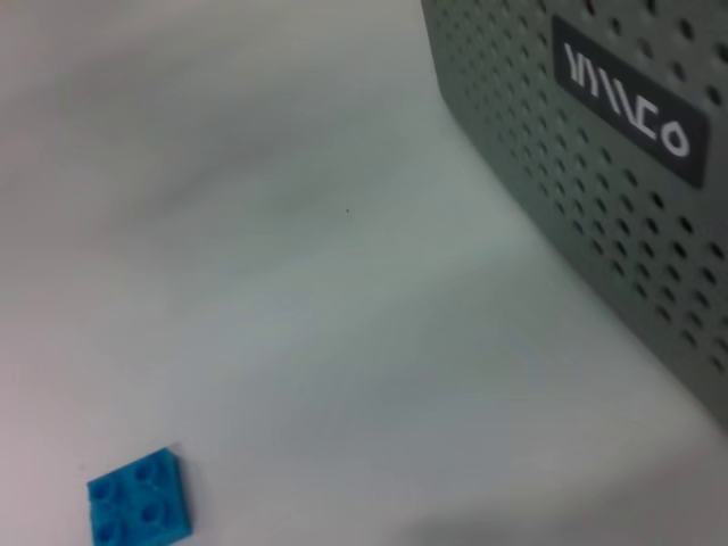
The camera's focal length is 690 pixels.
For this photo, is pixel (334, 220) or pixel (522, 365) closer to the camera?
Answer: Pixel (522, 365).
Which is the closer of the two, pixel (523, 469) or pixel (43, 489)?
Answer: Pixel (523, 469).
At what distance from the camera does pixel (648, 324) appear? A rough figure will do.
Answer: 22 cm.
